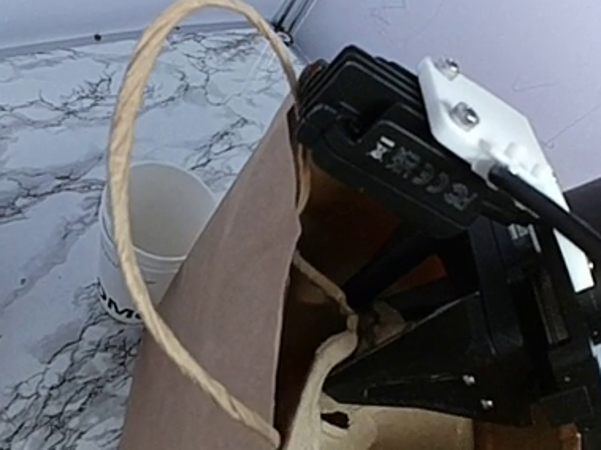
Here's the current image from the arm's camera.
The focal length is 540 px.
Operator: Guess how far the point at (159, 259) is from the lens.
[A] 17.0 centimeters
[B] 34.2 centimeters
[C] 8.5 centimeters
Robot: B
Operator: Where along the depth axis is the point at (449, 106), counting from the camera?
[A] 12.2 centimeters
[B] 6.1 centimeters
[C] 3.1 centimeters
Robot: A
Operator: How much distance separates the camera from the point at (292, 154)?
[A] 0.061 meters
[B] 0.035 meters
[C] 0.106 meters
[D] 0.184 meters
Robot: D
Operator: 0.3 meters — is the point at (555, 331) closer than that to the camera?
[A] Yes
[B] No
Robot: A
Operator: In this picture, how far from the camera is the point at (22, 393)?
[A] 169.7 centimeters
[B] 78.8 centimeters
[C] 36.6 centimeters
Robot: C
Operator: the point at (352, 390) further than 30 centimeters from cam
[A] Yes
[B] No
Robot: B
